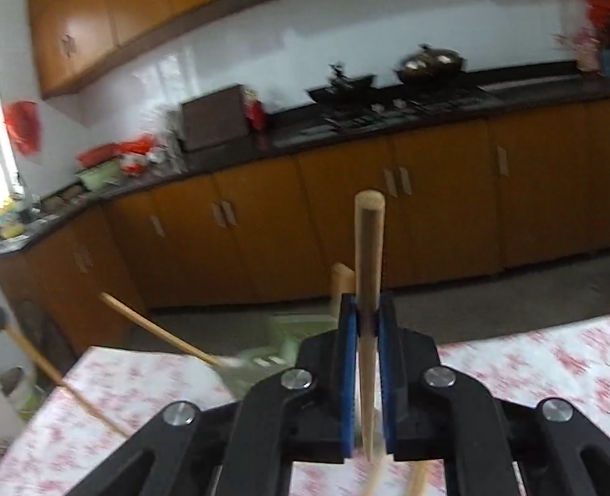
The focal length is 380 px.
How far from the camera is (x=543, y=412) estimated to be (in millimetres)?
61

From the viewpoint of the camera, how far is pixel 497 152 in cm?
123.0

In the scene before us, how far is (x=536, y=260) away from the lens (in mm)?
1392

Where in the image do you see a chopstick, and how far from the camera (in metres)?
(369, 248), 0.102 metres

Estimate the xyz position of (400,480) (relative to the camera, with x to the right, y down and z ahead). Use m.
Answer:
(0.082, 0.230, 0.313)

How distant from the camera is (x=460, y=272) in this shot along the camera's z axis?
1.502 m

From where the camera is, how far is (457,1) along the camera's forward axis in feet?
4.724

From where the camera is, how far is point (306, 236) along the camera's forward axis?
1593 millimetres

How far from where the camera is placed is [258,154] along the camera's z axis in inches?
58.35

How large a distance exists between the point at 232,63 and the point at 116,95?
91.1 cm

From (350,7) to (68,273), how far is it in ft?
6.164

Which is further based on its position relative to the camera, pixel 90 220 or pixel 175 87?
pixel 175 87

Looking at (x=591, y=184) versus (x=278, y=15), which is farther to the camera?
(x=278, y=15)

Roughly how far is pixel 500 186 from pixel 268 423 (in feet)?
4.752

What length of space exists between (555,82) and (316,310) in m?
1.540

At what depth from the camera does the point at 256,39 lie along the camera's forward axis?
1.786 meters

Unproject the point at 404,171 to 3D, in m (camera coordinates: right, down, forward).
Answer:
(0.366, -0.284, 1.358)

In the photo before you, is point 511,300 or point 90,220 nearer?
point 511,300
